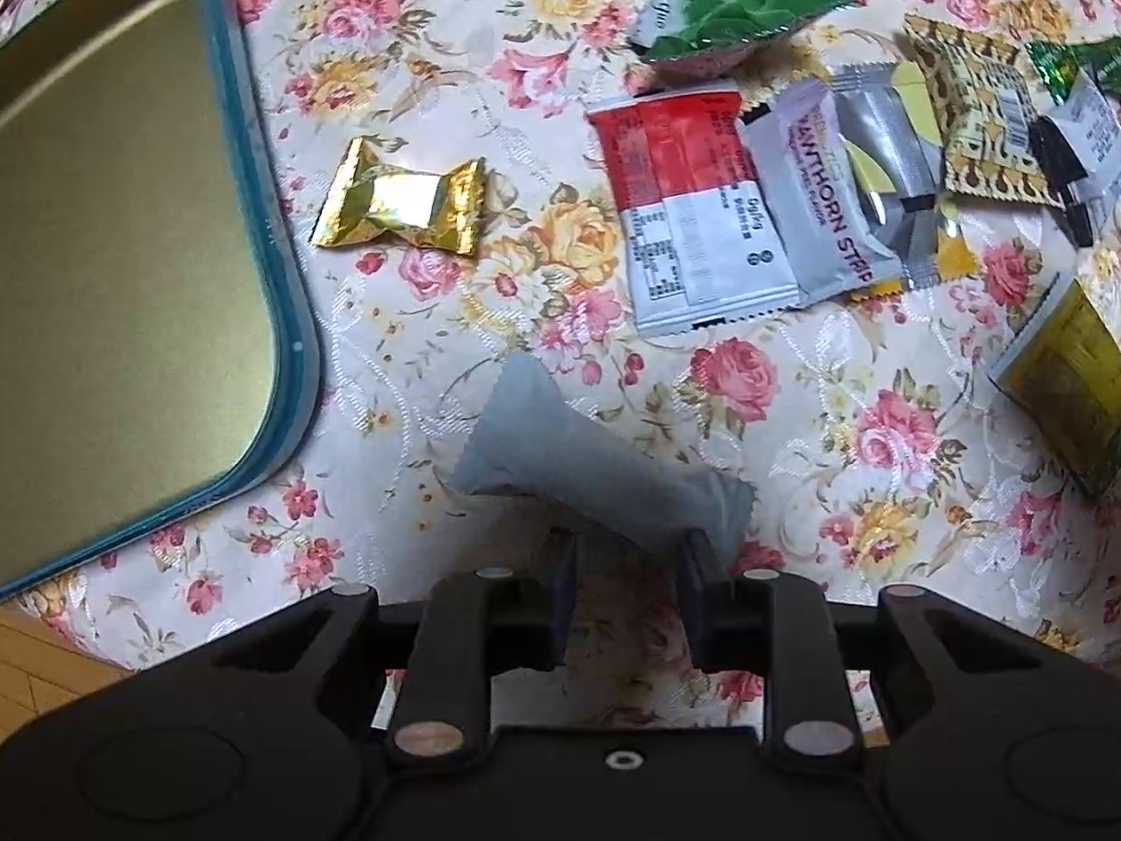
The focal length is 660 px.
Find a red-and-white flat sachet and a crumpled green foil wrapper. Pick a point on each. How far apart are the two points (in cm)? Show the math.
Red-and-white flat sachet: pixel (692, 211), depth ≈ 18.6 cm
Crumpled green foil wrapper: pixel (727, 3), depth ≈ 17.1 cm
Difference across the image ≈ 6.4 cm
Depth difference = 18.6 - 17.1 = 1.5 cm
Distance = √(difference across the image² + depth difference²) = √(6.4² + 1.5²) = 6.6 cm
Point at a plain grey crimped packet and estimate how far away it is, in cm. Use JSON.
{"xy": [585, 459], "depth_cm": 18.3}
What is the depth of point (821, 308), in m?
0.199
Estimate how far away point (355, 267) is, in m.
0.190
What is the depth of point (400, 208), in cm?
17.5
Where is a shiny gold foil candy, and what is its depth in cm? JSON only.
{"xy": [401, 207], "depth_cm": 17.5}
